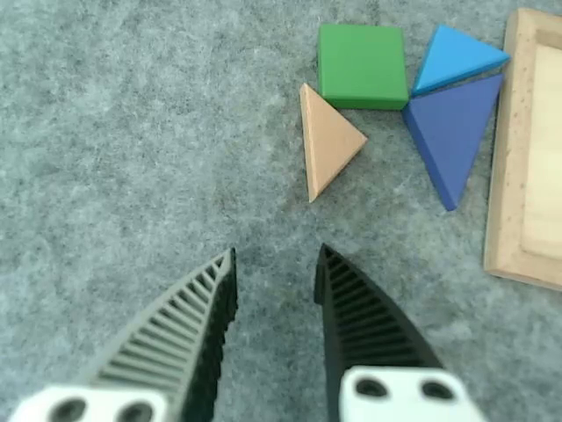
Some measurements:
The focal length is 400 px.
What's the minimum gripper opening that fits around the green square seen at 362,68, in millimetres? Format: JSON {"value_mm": 35}
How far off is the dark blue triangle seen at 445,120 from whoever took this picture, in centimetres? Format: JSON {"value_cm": 16.2}
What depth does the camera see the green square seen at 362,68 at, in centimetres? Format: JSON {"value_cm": 16.1}
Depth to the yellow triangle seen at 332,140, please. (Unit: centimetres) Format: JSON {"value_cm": 15.3}
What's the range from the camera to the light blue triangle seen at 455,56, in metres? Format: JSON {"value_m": 0.168}
